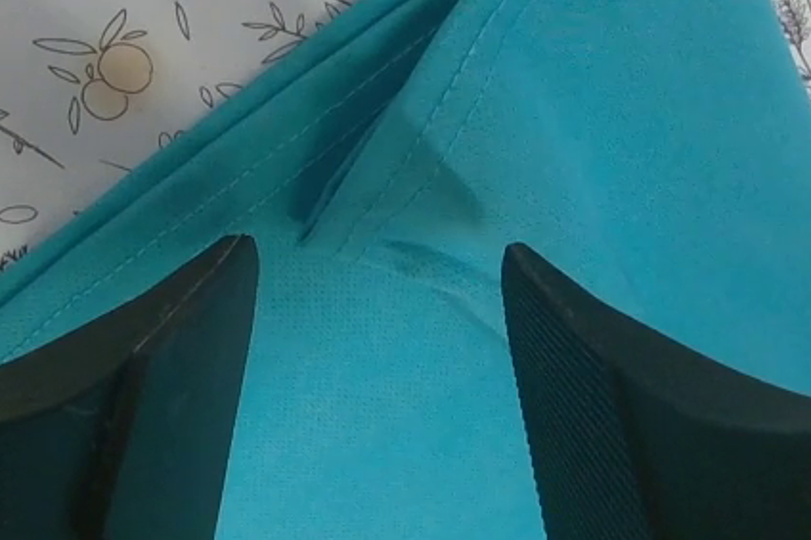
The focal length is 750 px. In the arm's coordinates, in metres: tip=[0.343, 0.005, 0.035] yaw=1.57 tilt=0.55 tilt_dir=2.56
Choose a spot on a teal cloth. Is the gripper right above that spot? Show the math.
Teal cloth: at (570, 83)
Going straight down, the gripper lands at: (346, 215)
Gap right in the picture ≈ 0.053 m
Gap up in the picture ≈ 0.025 m
Picture right, in the arm's axes = (cos(yaw), sin(yaw)) = (cos(1.57), sin(1.57)) = (0.001, 1.000)
Picture up, in the arm's axes = (-sin(yaw), cos(yaw)) = (-1.000, 0.001)
Move = gap right × picture right + gap up × picture up = 0.053 × (0.001, 1.000) + 0.025 × (-1.000, 0.001) = (-0.025, 0.053) m
Target = tip + move = (0.343, 0.005) + (-0.025, 0.053) = (0.318, 0.058) m
Distance to move = √((-0.025)² + 0.053²) = 0.059 m
Lined up (within 0.02 m)? 0.059 ≥ 0.02, so no
